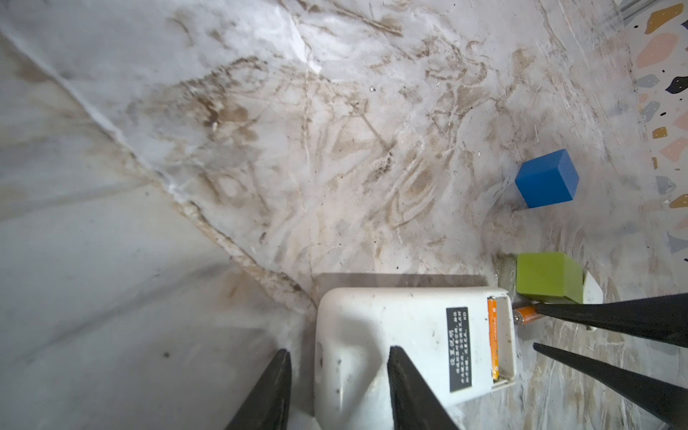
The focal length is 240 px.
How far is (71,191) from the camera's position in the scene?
77mm

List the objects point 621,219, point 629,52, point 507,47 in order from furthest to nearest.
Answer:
point 629,52 > point 621,219 > point 507,47

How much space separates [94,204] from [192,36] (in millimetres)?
73

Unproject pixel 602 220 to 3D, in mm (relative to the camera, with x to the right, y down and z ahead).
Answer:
(327, -7, 300)

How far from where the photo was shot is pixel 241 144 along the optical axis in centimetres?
10.4

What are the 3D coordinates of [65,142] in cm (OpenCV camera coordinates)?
(-8.8, -2.5, 7.8)

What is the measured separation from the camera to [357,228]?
0.127 m

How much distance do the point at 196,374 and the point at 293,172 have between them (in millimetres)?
83

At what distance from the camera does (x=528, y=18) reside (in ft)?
0.897

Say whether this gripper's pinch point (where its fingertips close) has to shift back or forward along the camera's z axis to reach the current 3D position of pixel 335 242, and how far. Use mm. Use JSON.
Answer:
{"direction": "forward", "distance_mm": 25}

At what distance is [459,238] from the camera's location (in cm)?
16.5

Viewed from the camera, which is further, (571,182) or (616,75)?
(616,75)

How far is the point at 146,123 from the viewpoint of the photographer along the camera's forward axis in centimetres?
8.9

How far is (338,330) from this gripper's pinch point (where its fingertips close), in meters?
0.012

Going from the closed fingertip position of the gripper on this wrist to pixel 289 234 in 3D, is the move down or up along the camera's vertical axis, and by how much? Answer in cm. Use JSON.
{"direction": "up", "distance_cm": 4.7}

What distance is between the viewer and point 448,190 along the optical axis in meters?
0.166

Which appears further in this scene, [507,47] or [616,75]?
[616,75]

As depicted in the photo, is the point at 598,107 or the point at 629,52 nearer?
the point at 598,107

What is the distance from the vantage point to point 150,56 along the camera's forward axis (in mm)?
93

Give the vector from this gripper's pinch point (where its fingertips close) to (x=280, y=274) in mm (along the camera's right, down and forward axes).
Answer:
(-25, -31, 11)

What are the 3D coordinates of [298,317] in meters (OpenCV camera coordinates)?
(-0.018, 0.038, 0.106)

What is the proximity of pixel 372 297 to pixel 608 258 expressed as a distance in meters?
0.365

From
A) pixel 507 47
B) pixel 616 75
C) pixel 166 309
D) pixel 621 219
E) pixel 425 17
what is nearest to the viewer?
pixel 166 309

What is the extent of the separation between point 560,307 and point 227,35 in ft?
0.808

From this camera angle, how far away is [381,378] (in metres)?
0.101

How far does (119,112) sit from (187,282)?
0.061m
